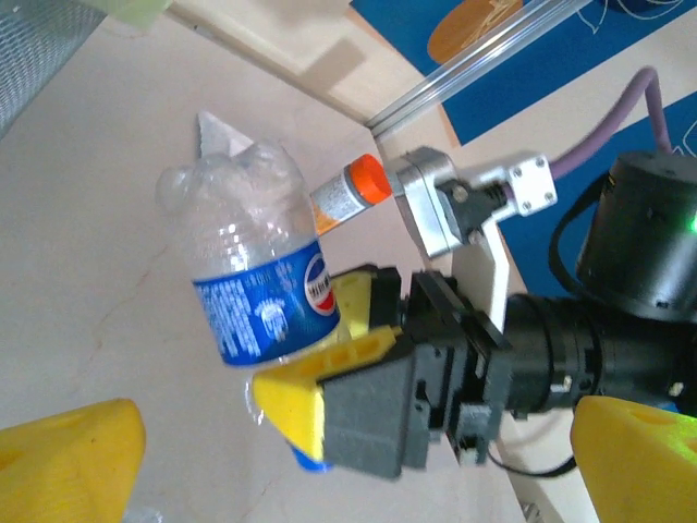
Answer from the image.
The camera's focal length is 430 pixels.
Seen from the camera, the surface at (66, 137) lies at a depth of 304 mm.
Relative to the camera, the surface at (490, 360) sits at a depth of 157 mm.
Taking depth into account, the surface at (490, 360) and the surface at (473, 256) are 49 mm apart.
